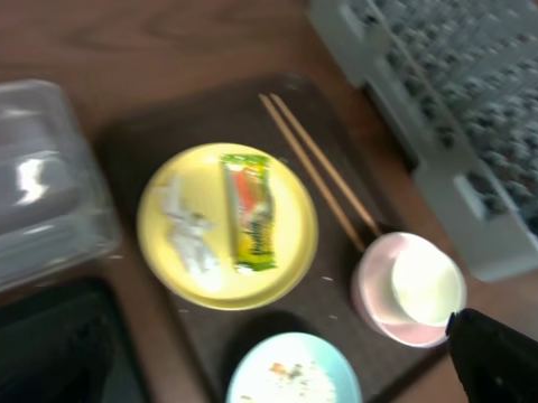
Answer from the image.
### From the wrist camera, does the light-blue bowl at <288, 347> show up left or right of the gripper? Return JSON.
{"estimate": "right"}

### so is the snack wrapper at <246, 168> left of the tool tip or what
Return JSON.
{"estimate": true}

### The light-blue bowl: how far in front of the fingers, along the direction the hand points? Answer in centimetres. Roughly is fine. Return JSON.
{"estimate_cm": 18}

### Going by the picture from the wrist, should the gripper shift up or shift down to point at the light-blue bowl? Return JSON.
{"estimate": "down"}

